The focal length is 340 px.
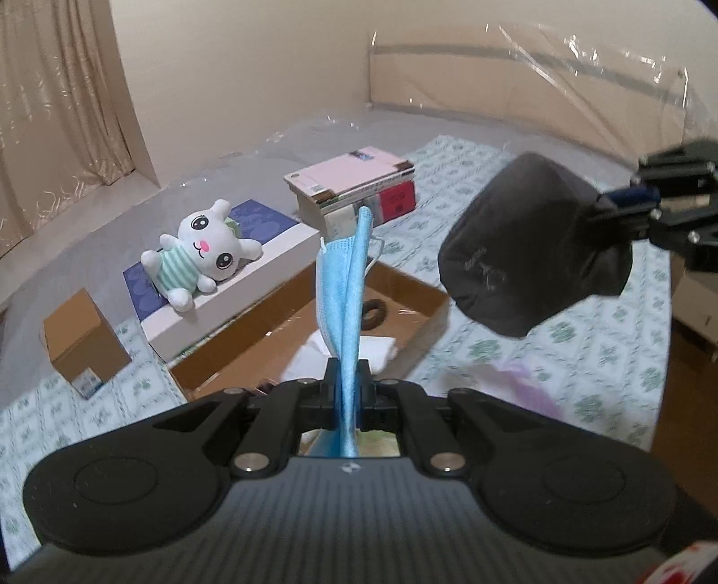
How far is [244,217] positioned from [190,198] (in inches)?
16.60

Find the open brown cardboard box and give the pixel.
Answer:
(406,285)

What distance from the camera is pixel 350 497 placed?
0.170 feet

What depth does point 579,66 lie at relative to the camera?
0.853 m

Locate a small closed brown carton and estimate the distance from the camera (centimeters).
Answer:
(83, 335), 40.8 centimeters

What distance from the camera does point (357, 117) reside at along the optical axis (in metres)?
1.454

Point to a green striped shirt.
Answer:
[179, 269]

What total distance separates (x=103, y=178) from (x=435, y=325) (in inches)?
75.71

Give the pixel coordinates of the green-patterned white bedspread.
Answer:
(507, 355)

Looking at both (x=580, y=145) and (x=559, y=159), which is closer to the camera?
(x=559, y=159)

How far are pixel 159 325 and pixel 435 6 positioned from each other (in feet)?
5.559

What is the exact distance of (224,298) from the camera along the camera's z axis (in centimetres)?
52.1

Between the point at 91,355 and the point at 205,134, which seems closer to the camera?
the point at 91,355

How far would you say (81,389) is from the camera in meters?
0.413

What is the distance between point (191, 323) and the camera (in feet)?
1.614

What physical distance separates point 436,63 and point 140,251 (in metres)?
1.478

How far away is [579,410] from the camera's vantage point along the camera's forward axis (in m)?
0.333

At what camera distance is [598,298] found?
0.460 m

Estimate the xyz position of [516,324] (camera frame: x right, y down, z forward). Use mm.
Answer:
(123, 29, 225)

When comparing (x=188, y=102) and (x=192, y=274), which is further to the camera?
(x=188, y=102)

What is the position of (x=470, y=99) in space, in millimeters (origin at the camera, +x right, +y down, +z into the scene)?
(554, -845, 1297)
